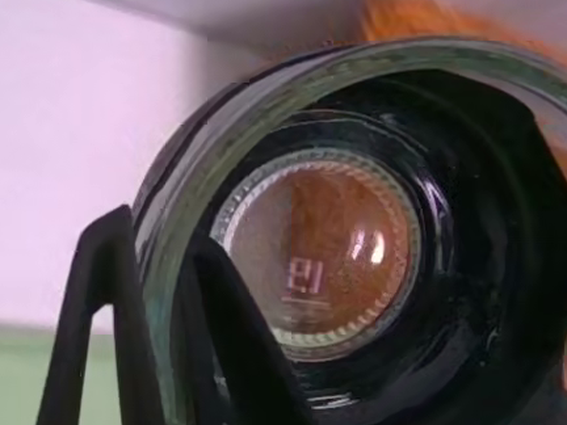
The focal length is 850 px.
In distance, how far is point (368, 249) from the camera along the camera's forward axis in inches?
5.50

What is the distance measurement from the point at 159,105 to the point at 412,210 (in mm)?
304

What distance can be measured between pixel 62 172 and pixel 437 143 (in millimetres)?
269

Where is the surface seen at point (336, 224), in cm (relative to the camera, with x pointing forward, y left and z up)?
(13.9, -0.8, -0.2)

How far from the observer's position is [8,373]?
330mm

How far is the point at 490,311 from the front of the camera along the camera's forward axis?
5.46 inches

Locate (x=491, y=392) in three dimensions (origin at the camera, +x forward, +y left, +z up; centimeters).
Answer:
(13.6, -3.0, -2.7)

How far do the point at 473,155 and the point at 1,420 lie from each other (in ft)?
0.820

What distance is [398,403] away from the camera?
5.35 inches

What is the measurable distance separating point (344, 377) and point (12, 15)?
0.300m

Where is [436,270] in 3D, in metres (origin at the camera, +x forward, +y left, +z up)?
(0.141, -0.023, -0.009)

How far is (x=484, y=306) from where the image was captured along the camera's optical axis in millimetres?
139

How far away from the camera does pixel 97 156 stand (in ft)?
1.292

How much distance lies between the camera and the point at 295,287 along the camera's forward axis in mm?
138

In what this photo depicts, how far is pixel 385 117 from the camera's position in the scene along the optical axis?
13.6cm

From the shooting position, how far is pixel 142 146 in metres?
0.414

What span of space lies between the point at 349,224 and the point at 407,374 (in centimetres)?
2.5
